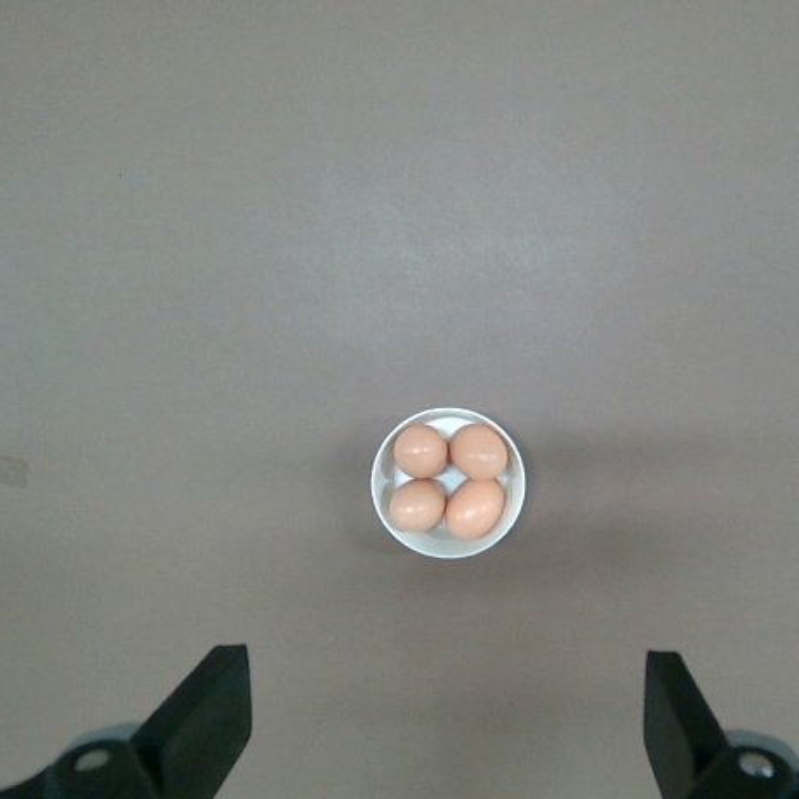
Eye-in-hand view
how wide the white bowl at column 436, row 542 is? 12.3 cm
